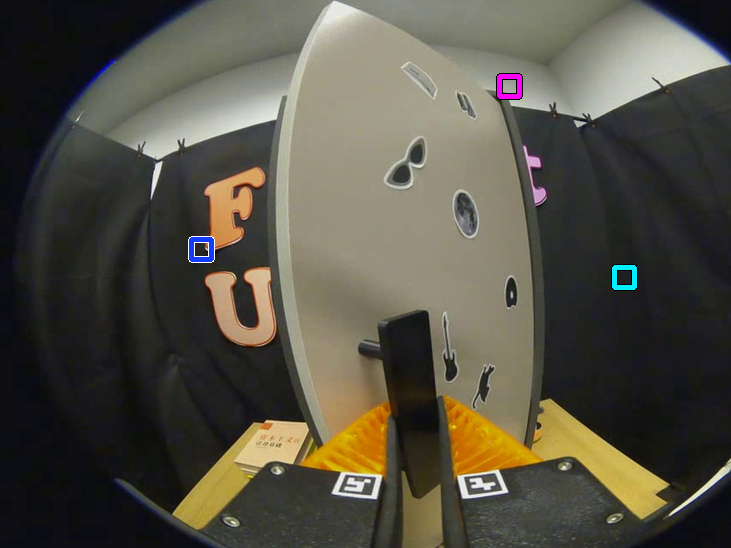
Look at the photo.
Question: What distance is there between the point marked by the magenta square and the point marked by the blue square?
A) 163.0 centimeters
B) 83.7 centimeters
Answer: A

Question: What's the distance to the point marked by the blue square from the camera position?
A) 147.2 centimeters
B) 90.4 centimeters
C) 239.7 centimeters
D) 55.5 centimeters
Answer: B

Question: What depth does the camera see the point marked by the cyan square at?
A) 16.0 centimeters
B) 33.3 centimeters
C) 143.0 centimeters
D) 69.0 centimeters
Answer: D

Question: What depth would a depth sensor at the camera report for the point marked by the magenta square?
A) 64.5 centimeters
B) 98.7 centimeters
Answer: B

